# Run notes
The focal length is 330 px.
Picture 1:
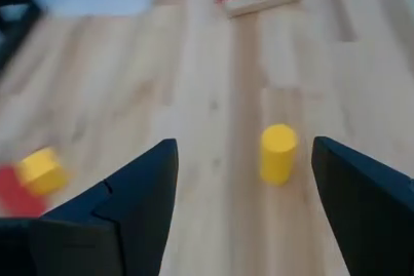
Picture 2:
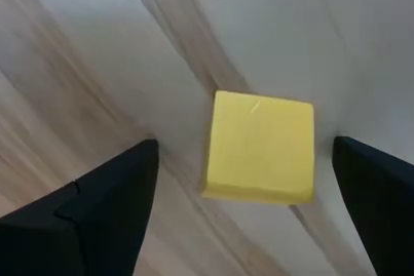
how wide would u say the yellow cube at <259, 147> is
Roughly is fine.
3 centimetres
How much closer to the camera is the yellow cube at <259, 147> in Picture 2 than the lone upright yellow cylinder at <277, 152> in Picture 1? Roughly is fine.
17 centimetres
